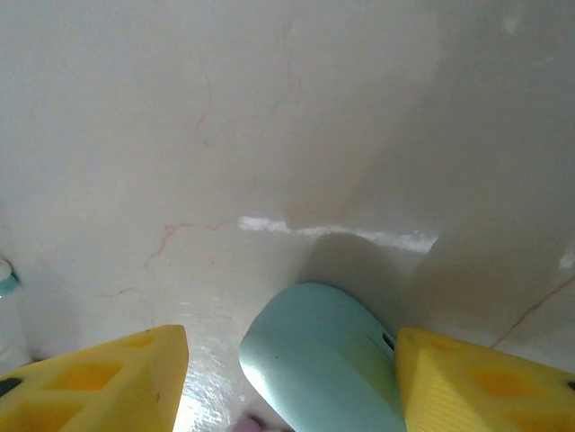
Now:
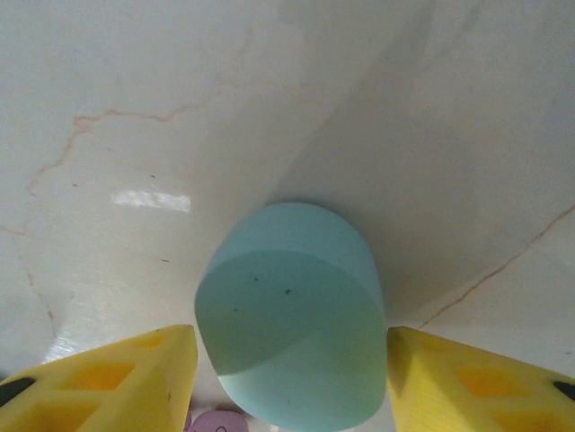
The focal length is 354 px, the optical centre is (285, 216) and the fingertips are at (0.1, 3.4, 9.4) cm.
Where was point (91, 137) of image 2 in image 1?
[175, 238]
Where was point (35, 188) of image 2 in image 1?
[149, 266]
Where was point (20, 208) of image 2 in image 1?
[142, 277]
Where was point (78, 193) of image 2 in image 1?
[172, 271]
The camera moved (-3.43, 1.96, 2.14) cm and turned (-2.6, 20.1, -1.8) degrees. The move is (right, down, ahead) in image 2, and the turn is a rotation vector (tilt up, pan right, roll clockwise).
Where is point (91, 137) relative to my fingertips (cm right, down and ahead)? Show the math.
In image 1: (175, 238)
Lens distortion: small
Corrected for the turn = (175, 238) rotated by (2.6, -20.1, 1.8) degrees = (15, 218)
Disparity in y = 218 - 137 = 81 px
Pixels from centre = 218 - 216 = 2 px
Depth = (focal length * move down - pixels from centre * move ahead) / disparity = (354 * 1.96 - 2 * 2.14) / 81 = (693.84 - 4.28) / 81 = 689.56 / 81 = 8.5 cm
Right of the camera = (x - centre x) * depth / focal length = (91 - 285) * 8.5 / 354 = -4.7 cm
Down from the camera = (y - centre y) * depth / focal length = (137 - 216) * 8.5 / 354 = -1.9 cm
From the fingertips = (right, down, depth) - fingertips = (-4.7, -1.9, 8.5) - (0.1, 3.4, 9.4) = (-4.8, -5.3, -0.9) cm
Between the fingers? no
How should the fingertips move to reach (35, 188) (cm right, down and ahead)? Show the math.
In image 1: (149, 266)
Lens distortion: small
Corrected for the turn = (149, 266) rotated by (2.6, -20.1, 1.8) degrees = (-24, 252)
Disparity in y = 252 - 188 = 64 px
Pixels from centre = 252 - 216 = 36 px
Depth = (focal length * move down - pixels from centre * move ahead) / disparity = (354 * 1.96 - 36 * 2.14) / 64 = (693.84 - 77.04) / 64 = 616.8 / 64 = 9.6 cm
Right of the camera = (x - centre x) * depth / focal length = (35 - 285) * 9.6 / 354 = -6.8 cm
Down from the camera = (y - centre y) * depth / focal length = (188 - 216) * 9.6 / 354 = -0.8 cm
From the fingertips = (right, down, depth) - fingertips = (-6.8, -0.8, 9.6) - (0.1, 3.4, 9.4) = (-6.9, -4.2, 0.2) cm
Between the fingers? no
